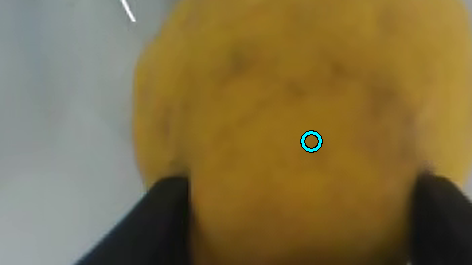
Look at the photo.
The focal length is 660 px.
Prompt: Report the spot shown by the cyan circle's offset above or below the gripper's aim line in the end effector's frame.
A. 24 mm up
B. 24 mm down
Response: A.

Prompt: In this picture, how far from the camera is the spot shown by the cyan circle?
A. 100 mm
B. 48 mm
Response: A.

